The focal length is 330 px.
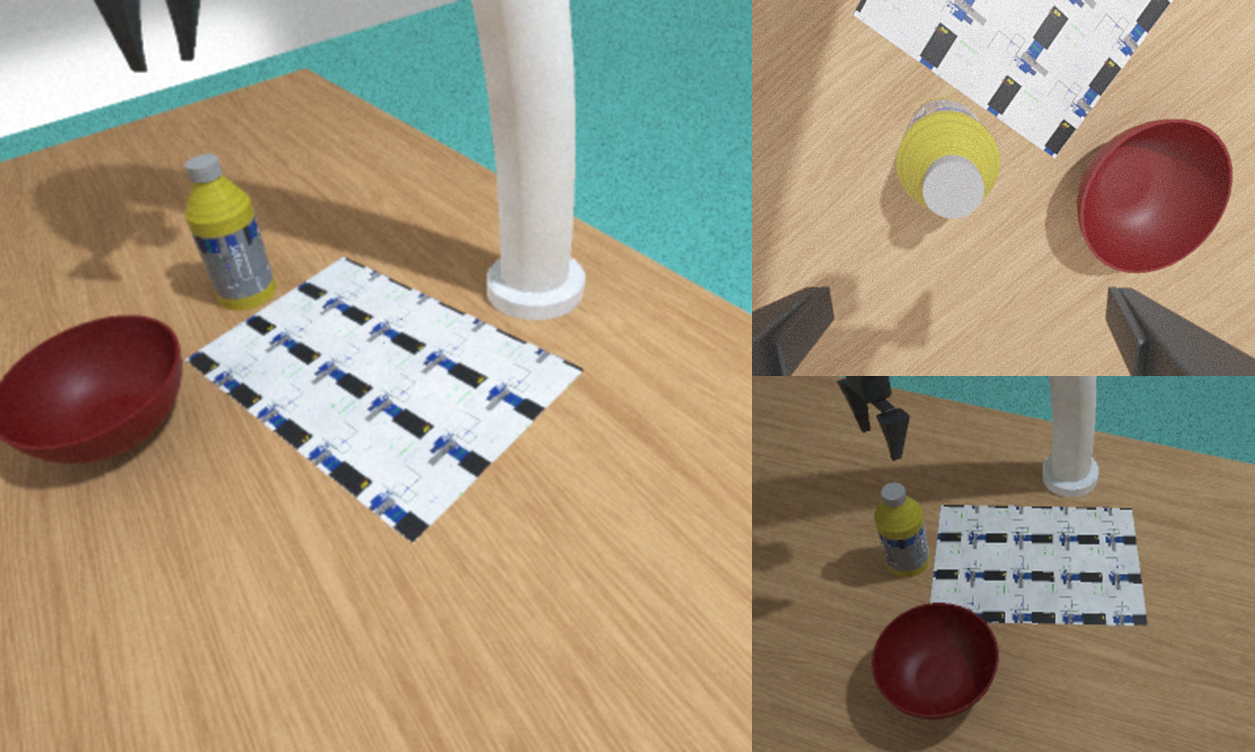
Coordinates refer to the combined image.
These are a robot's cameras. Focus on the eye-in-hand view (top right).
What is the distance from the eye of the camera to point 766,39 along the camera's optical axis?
0.245 metres

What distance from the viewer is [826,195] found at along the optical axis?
0.964 feet

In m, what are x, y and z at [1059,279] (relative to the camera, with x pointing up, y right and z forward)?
(-0.107, 0.065, 0.380)

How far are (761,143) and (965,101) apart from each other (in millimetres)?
172

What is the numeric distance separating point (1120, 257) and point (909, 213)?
21.5cm

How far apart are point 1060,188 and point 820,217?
0.231m

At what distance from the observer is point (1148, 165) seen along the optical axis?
13.59 inches

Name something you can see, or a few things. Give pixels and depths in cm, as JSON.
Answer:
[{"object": "bowl", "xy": [1154, 194], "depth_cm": 35.7}, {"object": "bottle", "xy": [952, 172], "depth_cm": 15.8}]

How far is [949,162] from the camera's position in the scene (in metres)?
0.156

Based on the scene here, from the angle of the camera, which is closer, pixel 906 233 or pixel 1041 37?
pixel 1041 37

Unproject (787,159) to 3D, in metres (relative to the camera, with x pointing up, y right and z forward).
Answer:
(0.025, -0.183, 0.277)

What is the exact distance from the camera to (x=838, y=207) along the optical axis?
300 mm

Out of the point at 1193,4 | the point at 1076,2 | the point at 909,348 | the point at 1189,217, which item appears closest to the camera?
the point at 1076,2

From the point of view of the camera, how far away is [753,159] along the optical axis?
0.891 ft

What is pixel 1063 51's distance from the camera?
0.952 feet

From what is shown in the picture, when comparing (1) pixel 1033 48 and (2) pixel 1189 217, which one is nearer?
(1) pixel 1033 48

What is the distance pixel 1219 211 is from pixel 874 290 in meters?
0.353

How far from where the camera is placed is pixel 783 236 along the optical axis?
29.9 centimetres
